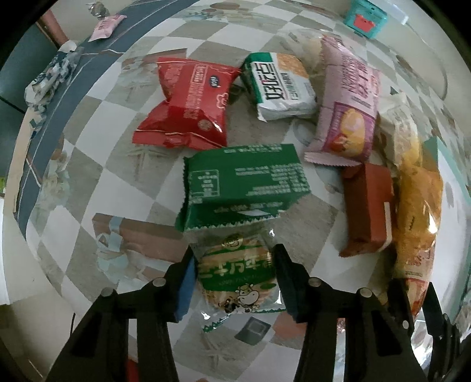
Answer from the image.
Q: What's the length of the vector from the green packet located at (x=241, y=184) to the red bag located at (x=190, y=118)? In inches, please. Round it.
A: Somewhere around 2 in.
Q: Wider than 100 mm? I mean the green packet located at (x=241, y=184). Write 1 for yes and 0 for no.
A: 0
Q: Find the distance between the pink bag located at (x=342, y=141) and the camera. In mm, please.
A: The depth is 108 mm.
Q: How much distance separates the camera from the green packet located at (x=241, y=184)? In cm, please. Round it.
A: The camera is 10 cm from the green packet located at (x=241, y=184).
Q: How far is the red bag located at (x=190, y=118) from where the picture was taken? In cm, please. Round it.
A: I'd estimate 11 cm.
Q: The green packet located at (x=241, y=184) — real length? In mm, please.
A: Best guess, 69 mm.
